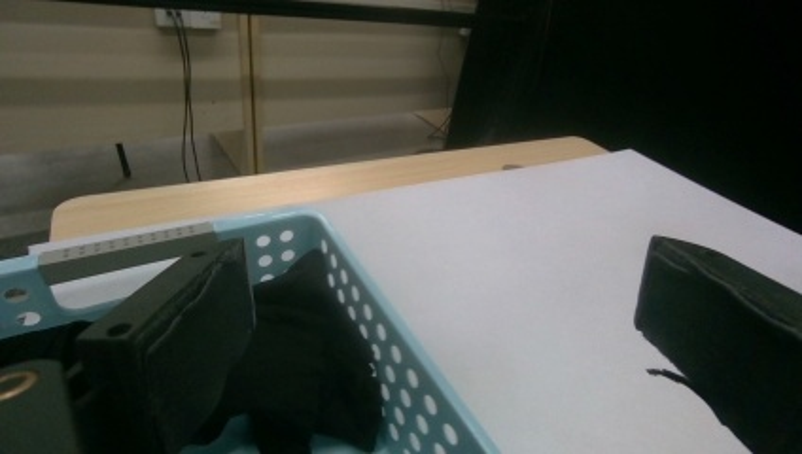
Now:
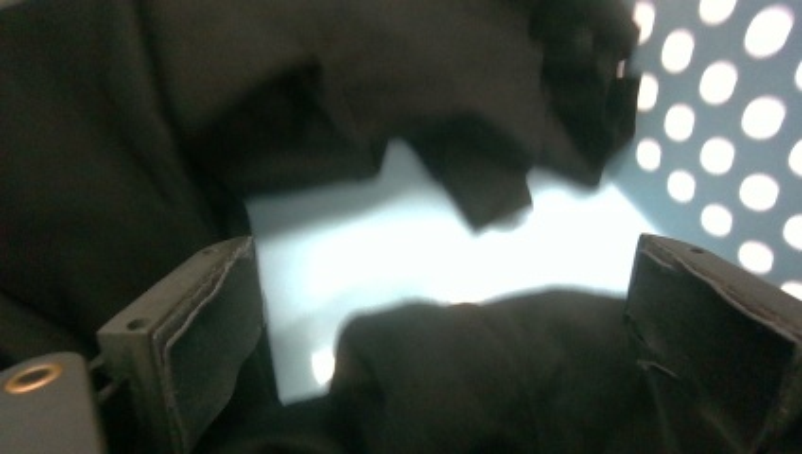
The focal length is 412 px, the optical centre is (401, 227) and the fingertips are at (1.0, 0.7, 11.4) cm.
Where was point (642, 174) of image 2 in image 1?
[394, 446]
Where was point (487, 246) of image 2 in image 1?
out of view
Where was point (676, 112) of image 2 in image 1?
[397, 410]
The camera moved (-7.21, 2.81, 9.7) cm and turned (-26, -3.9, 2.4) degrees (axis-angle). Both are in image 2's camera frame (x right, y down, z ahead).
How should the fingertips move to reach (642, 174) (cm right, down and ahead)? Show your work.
In image 1: (394, 446)
Lens distortion: small
Without the rotation = (394, 446) rotated by (26, 3.9, -2.4) degrees = (426, 241)
Parallax in x = 426 - 642 = -216 px
Pixels from centre = 426 - 401 = 25 px
Depth = (focal length * move right - pixels from centre * move ahead) / parallax = (412 * (-7.21) - 25 * 9.7) / (-216) = (-2970.52 - 242.5) / (-216) = -3213.02 / (-216) = 14.9 cm
Right of the camera = (x - centre x) * depth / focal length = (642 - 401) * 14.9 / 412 = 8.7 cm
Down from the camera = (y - centre y) * depth / focal length = (174 - 227) * 14.9 / 412 = -1.9 cm
Offset = (right, down, depth) - fingertips = (8.7, -1.9, 14.9) - (1.0, 0.7, 11.4) = (7.7, -2.6, 3.5) cm
Between the fingers? no
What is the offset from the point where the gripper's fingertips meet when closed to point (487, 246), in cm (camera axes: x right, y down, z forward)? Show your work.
In image 1: out of view, so can't triangulate
Depth by eye: about 14.7 cm
Right of the camera = (x - centre x) * depth / focal length = (487 - 401) * 14.7 / 412 = 3.1 cm
Down from the camera = (y - centre y) * depth / focal length = (246 - 227) * 14.7 / 412 = 0.7 cm
Offset = (right, down, depth) - fingertips = (3.1, 0.7, 14.7) - (1.0, 0.7, 11.4) = (2.1, 0.0, 3.3) cm
Between the fingers? no
